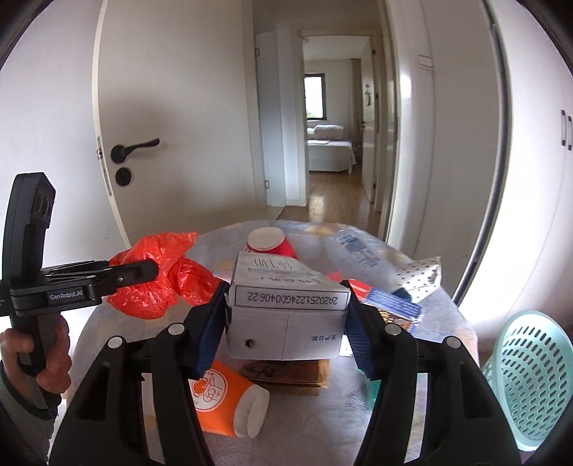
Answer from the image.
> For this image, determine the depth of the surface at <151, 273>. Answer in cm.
Depth: 14.9 cm.
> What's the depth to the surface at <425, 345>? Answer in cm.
Roughly 6.6 cm from the viewpoint.
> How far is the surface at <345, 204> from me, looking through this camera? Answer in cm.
About 252.3 cm.
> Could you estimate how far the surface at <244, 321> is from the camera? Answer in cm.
9.1 cm from the camera.
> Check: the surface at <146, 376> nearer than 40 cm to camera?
Yes
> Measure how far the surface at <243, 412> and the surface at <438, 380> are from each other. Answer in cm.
14.0 cm
